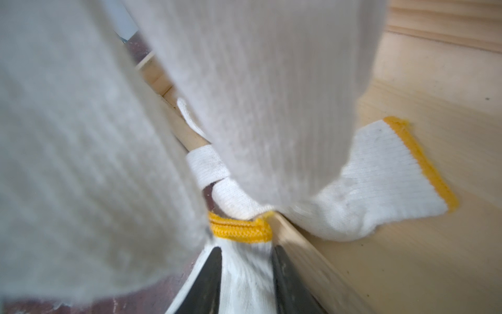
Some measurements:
What translation, sideways and vertical only, points the jaws at the cuff located at 239,231?
left by 0.005 m and up by 0.004 m
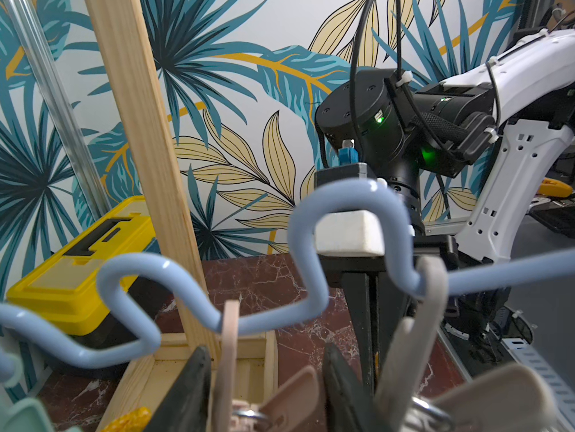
What translation, sideways and vertical only, points the jaws at the pinkish clip located at 290,395?
right by 0.008 m and down by 0.002 m
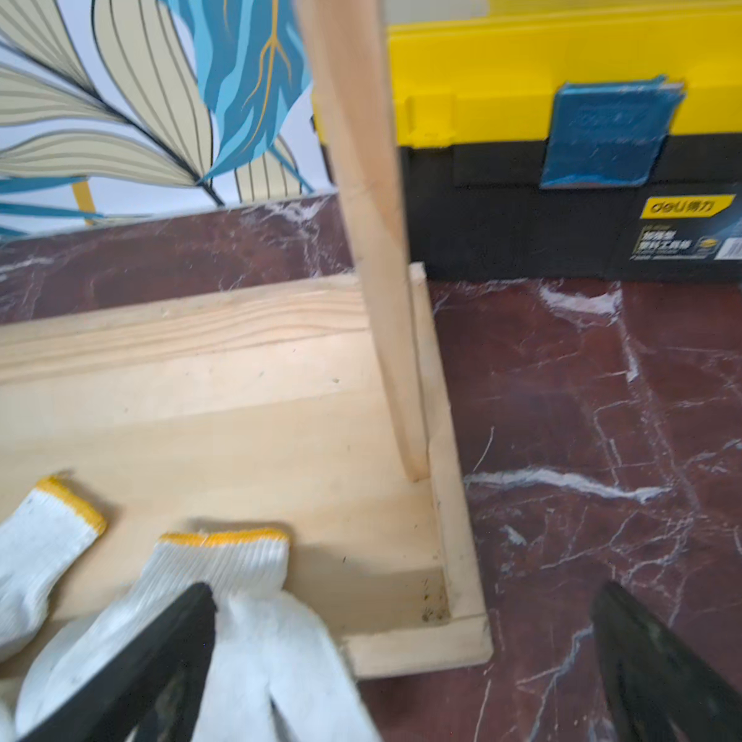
What translation, sideways and vertical only, points the jaws at the glove located at 261,617?
left by 0.068 m and down by 0.103 m
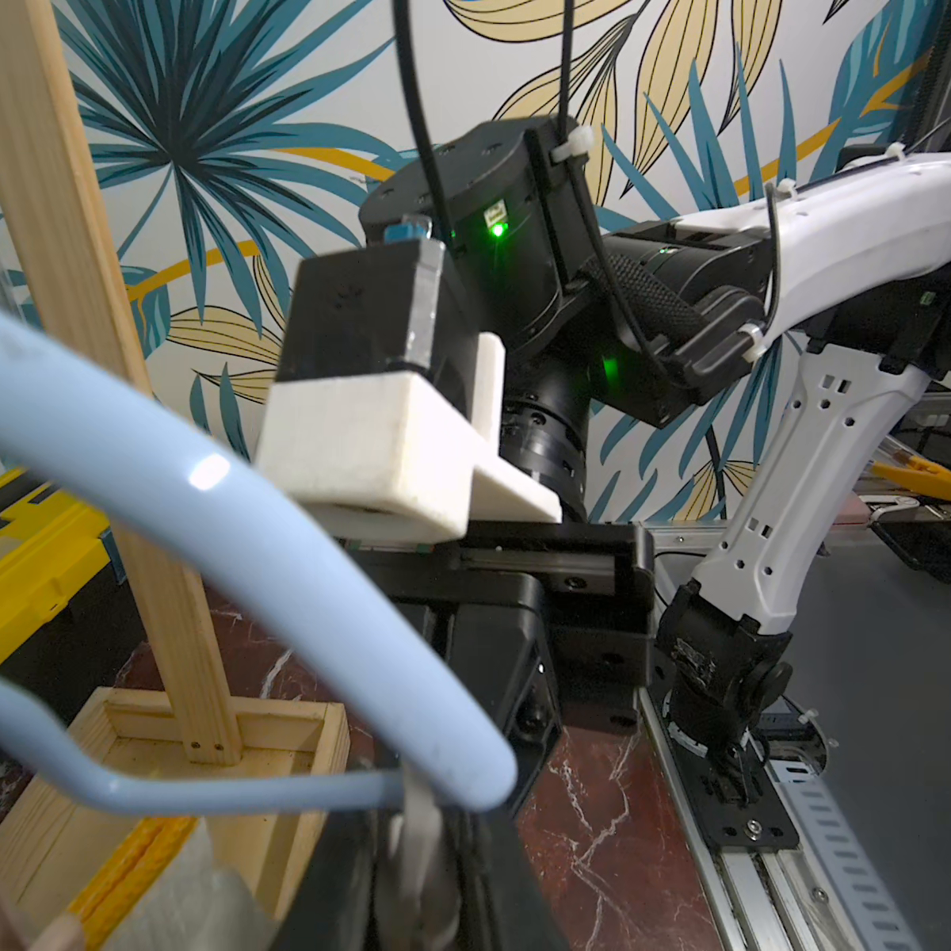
What translation, sideways and vertical only, points the jaws at the bar located at 67,410?
left by 0.026 m and up by 0.074 m
